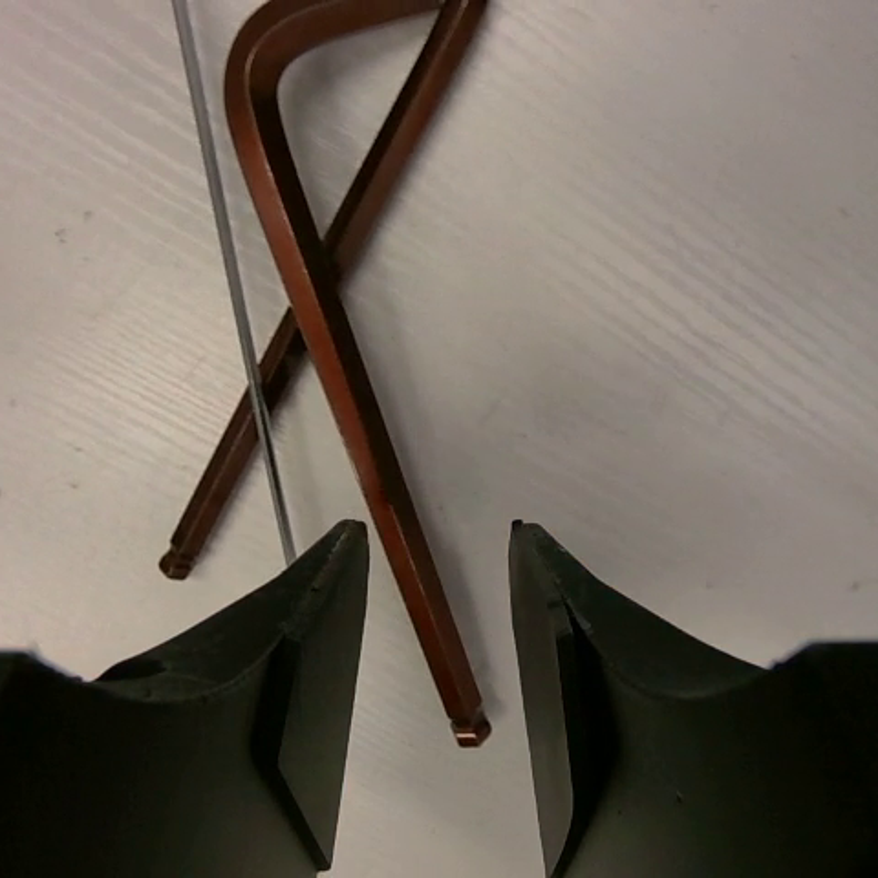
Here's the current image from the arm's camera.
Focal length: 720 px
Which side of the frame, right or left, holds the coppery-brown hex key @ 286,28?
Left
If the camera image were accidentally flipped horizontally twice, which side of the gripper would the thin grey shaft @ 246,330 be on, right or left?
Left
If the camera were level and pointing due north, would the thin grey shaft @ 246,330 be toward the west or east?
West
Nudging the coppery-brown hex key @ 286,28 so it sits nearer the image's vertical centre line means moving it which way, left or right?
Right
